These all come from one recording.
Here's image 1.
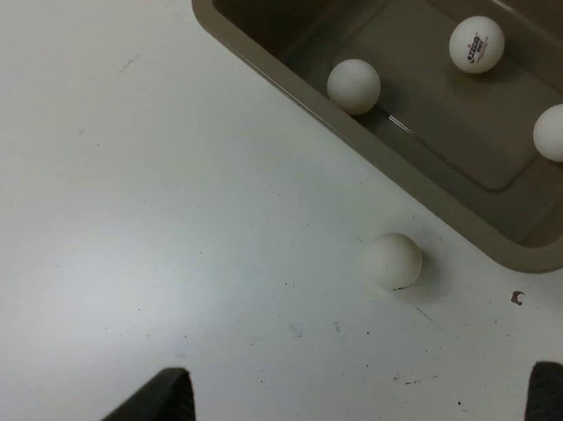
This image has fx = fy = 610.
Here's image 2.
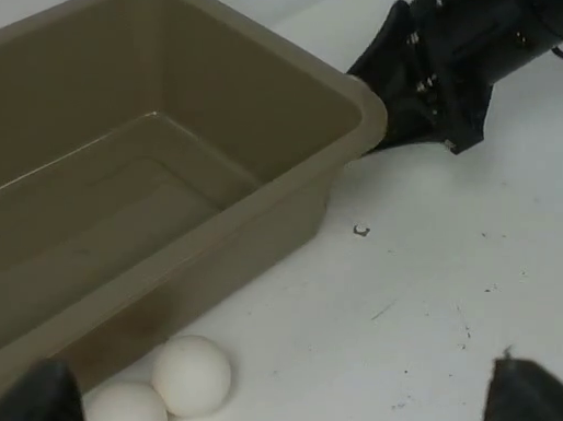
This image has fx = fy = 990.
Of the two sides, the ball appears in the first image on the right.
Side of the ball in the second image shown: left.
